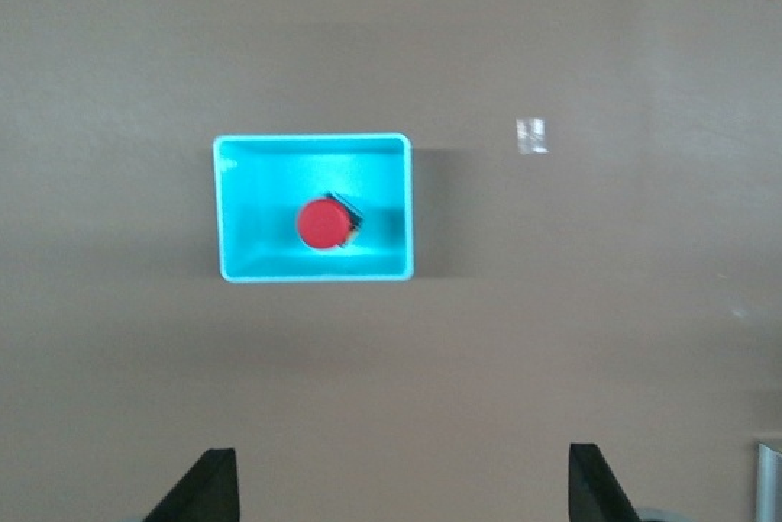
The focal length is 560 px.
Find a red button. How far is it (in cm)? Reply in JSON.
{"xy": [320, 221], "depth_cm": 40.9}
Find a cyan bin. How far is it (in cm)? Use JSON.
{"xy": [313, 144], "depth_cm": 44.0}
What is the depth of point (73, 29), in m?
0.46
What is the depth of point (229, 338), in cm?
49.8
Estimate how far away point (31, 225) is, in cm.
48.2
